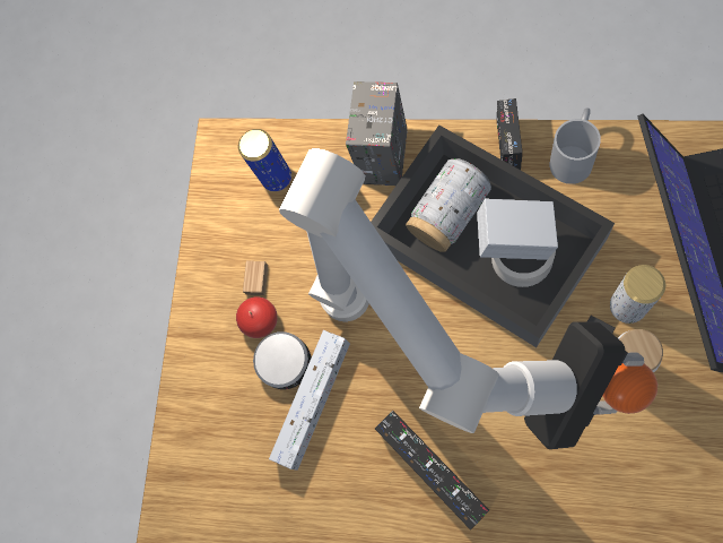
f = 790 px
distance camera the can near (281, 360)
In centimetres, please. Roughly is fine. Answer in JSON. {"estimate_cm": 119}
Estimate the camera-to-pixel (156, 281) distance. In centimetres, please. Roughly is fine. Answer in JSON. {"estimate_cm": 213}
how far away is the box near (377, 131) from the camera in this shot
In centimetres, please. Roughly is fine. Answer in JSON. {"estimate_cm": 114}
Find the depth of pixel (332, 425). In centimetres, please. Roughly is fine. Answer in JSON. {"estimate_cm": 119}
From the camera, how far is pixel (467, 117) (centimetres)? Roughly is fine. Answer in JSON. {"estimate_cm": 212}
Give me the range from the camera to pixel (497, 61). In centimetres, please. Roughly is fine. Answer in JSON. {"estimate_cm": 215}
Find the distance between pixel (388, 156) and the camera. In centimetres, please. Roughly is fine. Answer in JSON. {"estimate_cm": 116}
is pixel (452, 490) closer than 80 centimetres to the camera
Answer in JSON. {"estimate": false}
